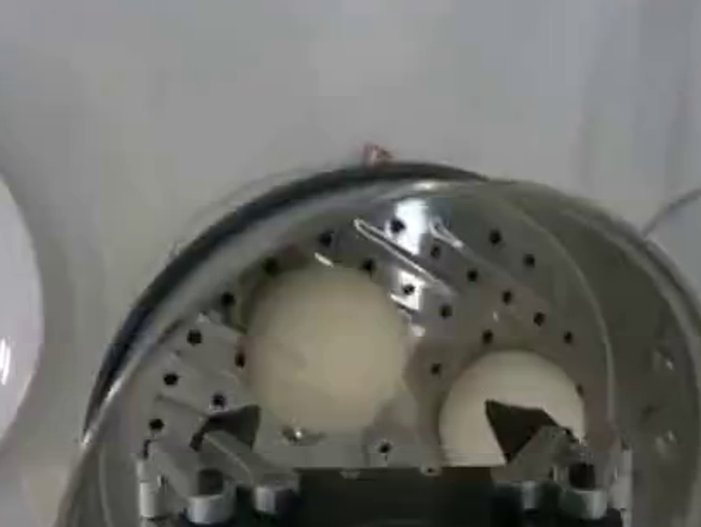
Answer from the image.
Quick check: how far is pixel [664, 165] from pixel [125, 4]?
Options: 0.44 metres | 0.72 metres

0.44 metres

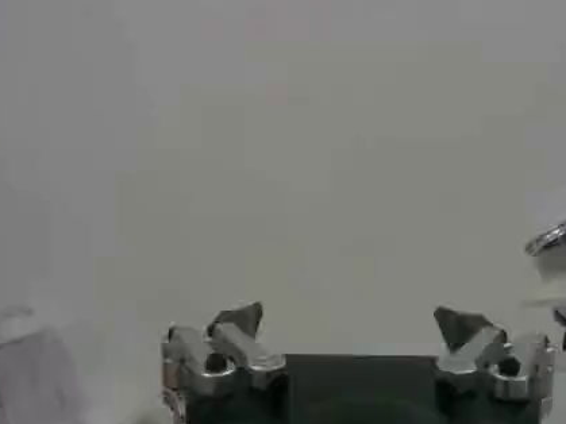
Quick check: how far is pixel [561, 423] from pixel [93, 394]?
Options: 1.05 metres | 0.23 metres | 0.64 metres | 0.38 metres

0.64 metres

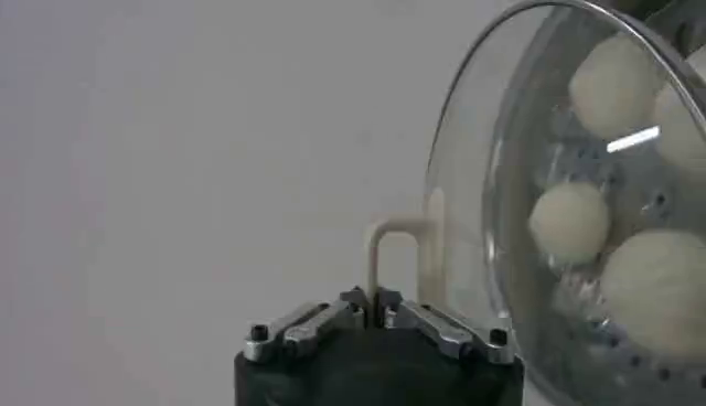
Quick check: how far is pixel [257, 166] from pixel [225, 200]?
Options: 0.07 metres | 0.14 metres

0.07 metres

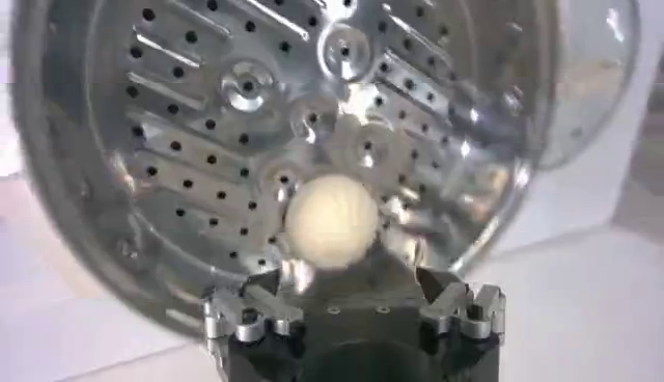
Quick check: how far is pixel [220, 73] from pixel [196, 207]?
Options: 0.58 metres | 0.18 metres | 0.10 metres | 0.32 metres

0.10 metres

